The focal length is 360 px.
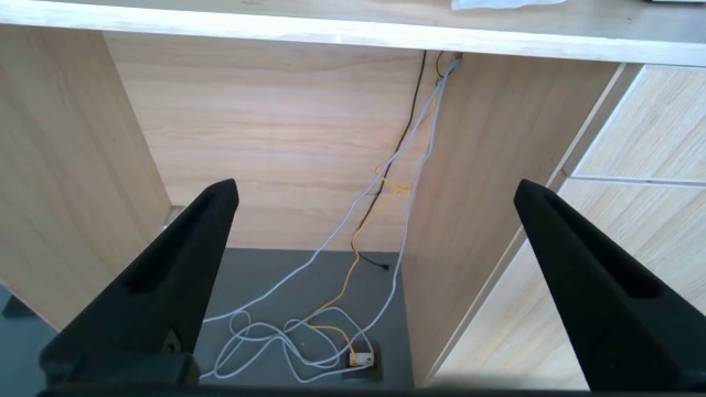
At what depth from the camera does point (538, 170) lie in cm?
46.8

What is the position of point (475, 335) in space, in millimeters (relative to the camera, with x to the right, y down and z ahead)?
(231, 244, 704)

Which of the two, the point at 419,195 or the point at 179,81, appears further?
the point at 419,195

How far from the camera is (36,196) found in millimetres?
623

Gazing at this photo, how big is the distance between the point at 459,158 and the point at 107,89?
0.775 meters

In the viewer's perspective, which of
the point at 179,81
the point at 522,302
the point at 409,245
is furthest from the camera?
the point at 409,245

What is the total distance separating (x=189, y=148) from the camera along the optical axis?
3.303ft

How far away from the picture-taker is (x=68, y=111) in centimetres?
69.6

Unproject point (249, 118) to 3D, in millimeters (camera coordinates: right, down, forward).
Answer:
(-263, -223, 938)

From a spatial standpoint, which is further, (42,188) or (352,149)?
(352,149)

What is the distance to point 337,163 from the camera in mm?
1040

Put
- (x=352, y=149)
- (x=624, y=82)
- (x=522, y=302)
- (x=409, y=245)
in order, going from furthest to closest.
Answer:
(x=409, y=245) → (x=352, y=149) → (x=522, y=302) → (x=624, y=82)

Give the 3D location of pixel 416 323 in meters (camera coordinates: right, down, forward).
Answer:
(0.177, 0.331, 1.051)

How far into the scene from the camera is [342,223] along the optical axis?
1.216 meters

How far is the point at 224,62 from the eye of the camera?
834 mm

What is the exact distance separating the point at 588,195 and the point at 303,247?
102.8 centimetres

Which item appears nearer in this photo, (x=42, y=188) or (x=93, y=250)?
(x=42, y=188)

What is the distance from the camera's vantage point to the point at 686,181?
374 mm

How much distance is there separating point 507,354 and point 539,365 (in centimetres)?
9.0

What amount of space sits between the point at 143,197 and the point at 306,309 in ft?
1.862

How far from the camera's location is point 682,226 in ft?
1.397

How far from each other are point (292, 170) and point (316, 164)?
0.232 feet

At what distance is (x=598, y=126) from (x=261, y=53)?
69.5 centimetres
